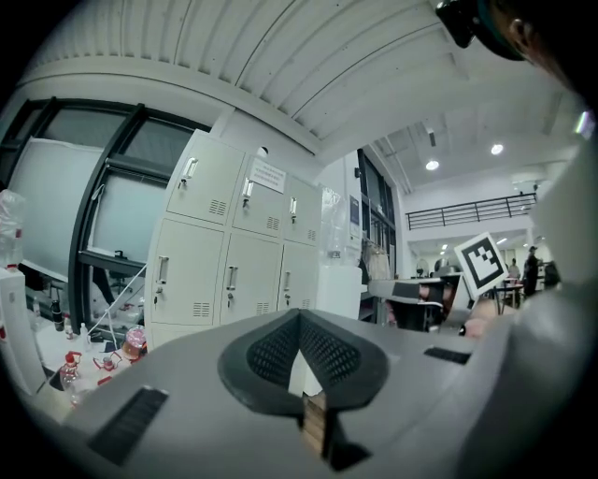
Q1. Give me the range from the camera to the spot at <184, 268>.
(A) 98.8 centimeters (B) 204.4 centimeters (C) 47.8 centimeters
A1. (C)

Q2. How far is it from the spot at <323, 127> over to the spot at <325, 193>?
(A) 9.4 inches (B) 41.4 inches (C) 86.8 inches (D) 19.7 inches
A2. (B)

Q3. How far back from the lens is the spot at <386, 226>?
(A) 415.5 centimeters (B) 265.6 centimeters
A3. (A)

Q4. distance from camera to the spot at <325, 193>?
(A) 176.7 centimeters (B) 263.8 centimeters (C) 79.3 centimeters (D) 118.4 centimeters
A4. (D)

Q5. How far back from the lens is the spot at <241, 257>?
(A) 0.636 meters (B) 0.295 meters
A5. (A)

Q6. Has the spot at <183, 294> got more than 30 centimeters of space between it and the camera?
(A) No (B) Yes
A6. (B)

